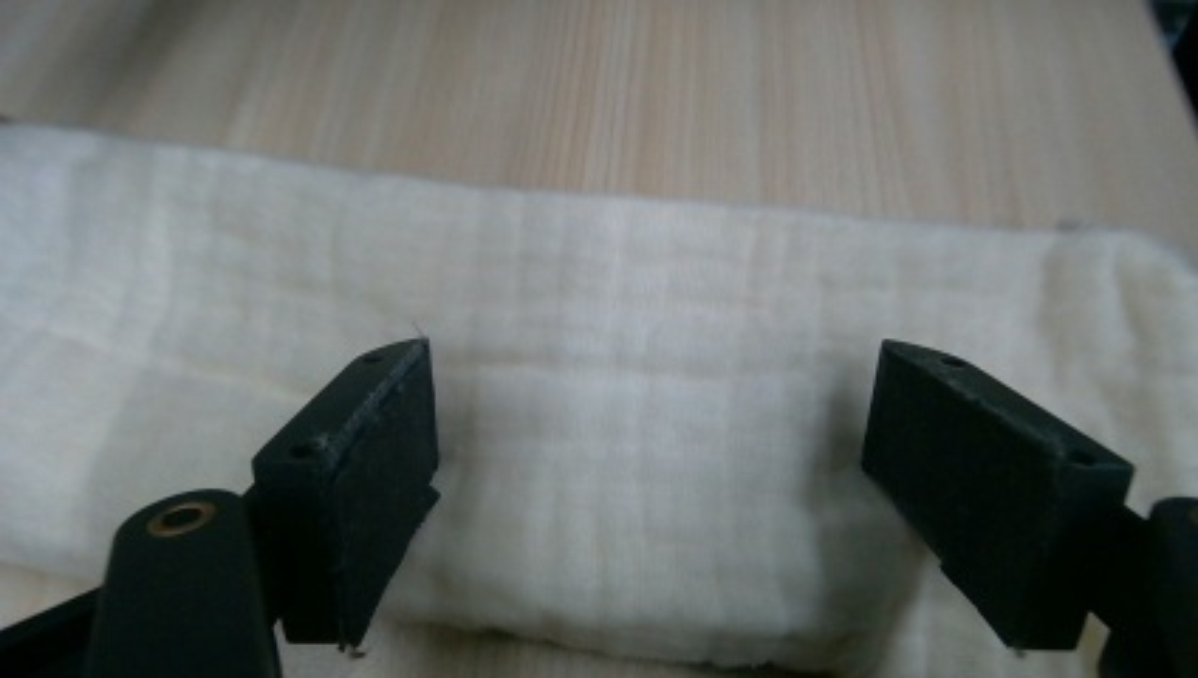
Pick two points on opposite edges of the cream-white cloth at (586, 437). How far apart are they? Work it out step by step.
Actual size ≈ 8.6 cm
Endpoints: (566, 644), (609, 200)
Size in pixels = √((609 − 566)² + (644 − 200)²) = 446 px
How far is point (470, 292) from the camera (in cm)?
12.3
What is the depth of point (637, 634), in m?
0.099
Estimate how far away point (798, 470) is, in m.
0.110
